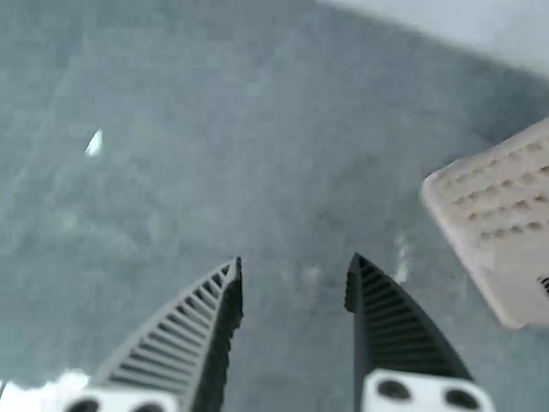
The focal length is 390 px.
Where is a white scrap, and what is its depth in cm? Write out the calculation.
Position in the image: (96, 143)
Endpoints: (90, 156), (101, 132)
Span in pixels = sqrt((101 - 90)**2 + (156 - 132)**2) = 26 px
Real span ~ 1.8 cm
Distance = focal length * real span / span in pixels = 390 * 1.8 / 26 = 27.0 cm
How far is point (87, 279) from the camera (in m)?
0.25
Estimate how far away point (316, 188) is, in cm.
26.9
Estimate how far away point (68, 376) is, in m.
0.24
